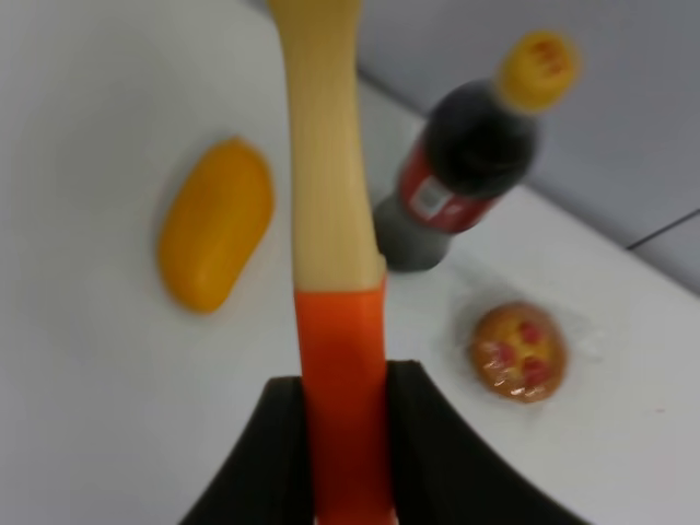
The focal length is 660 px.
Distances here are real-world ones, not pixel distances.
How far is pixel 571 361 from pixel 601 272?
2.75 inches

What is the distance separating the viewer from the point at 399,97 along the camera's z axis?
1.594ft

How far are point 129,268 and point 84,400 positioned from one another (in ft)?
0.284

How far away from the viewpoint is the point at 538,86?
0.257 m

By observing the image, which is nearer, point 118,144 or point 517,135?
point 517,135

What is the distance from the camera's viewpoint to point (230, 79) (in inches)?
18.42

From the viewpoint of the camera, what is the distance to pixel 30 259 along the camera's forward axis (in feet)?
1.388

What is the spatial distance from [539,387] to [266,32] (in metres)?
0.313

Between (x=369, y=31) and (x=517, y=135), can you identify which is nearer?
(x=517, y=135)

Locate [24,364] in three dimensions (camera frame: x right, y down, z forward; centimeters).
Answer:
(-19.7, 6.0, 40.5)

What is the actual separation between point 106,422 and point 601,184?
35.4cm

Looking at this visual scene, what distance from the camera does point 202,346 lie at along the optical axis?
1.382 feet

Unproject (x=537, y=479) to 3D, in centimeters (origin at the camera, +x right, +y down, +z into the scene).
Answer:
(12.2, 13.6, 42.5)

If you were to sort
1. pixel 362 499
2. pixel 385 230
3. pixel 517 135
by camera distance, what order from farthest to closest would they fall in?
pixel 385 230 → pixel 517 135 → pixel 362 499

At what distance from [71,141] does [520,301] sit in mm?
321

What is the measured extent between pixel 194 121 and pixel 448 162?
0.228 m

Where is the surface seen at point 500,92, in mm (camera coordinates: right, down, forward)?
(63, -72, 274)

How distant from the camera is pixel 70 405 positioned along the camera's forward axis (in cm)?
40.2

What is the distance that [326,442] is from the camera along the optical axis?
0.350 feet

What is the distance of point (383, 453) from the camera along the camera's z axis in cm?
10.7

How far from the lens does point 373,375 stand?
106mm

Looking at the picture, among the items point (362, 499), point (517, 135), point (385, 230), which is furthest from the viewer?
point (385, 230)
